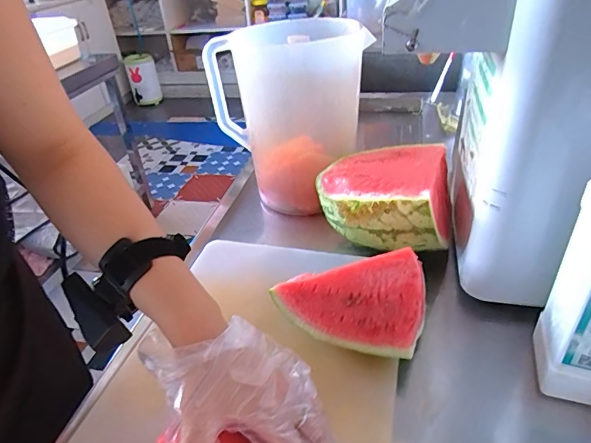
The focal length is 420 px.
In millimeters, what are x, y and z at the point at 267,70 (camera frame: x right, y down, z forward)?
(-39, -207, 580)

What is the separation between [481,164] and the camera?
0.45 m

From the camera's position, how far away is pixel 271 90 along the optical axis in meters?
0.59

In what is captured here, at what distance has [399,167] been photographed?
584 millimetres

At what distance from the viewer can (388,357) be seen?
1.389 feet

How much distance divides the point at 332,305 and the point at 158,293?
19.0 centimetres

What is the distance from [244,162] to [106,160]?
2562mm

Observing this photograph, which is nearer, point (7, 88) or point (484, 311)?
point (7, 88)

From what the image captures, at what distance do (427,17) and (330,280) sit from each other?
0.864 feet

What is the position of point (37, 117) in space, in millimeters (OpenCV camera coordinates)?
(-195, -78, 314)

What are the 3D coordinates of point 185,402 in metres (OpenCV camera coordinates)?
(-0.072, 0.118, 0.274)

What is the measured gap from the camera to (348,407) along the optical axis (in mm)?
409

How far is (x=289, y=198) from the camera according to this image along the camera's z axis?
68.7 cm

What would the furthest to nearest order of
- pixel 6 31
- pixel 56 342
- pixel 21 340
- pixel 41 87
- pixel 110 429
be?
pixel 56 342 → pixel 21 340 → pixel 110 429 → pixel 41 87 → pixel 6 31

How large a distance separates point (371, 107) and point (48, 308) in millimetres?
955

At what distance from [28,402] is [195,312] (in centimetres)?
32.1

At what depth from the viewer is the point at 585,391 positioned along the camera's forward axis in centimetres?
38.3

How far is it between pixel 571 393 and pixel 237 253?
1.389 feet

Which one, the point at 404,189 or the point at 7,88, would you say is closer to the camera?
the point at 7,88

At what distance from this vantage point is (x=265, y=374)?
0.31 metres

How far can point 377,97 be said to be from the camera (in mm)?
1190

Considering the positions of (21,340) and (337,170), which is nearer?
(21,340)

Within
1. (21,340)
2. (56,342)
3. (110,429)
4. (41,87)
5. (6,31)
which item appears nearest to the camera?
(6,31)
